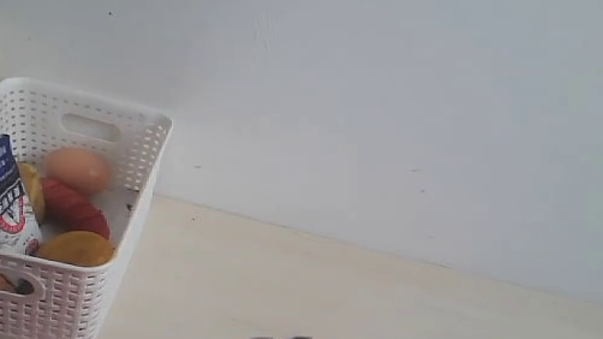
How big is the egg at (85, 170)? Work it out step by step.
True size ~ 5.7 cm
Endpoints: (50, 152), (108, 183)
Apparent size = sqrt((108 - 50)**2 + (183 - 152)**2) = 66 px
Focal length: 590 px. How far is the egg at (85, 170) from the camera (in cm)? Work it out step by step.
Depth = focal length * true size / apparent size = 590 * 5.7 / 66 = 51.0 cm
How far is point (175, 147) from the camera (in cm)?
55.4
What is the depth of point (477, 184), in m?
0.546
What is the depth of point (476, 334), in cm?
53.5
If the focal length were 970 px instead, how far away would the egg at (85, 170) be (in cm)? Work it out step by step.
Depth = focal length * true size / apparent size = 970 * 5.7 / 66 = 83.8 cm
